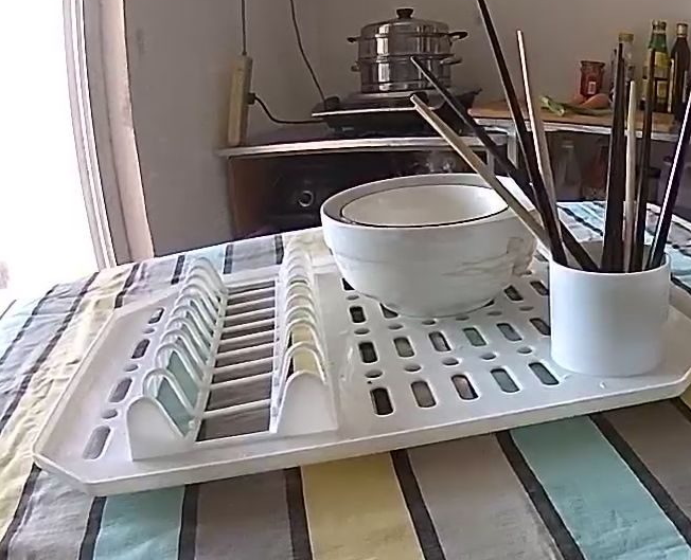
1. Which one is closer up, the point at (404, 397) or the point at (395, 160)?
the point at (404, 397)
2. Can you tell me which is farther away, the point at (324, 401) or the point at (196, 30)?
the point at (196, 30)
3. Please tell me the depth of the point at (199, 122) as seen from the camera. [cm] Round it.
162 cm
4. How far apart are the point at (395, 160) and the point at (396, 36) in real space, point to point (cm)? Round it.
33 cm
5. For the log: distance between the point at (404, 397) and the point at (324, 401) (cm)? Round it.
5 cm
6. Is distance camera to the point at (130, 244) smaller than 330 cm? Yes or no?
yes
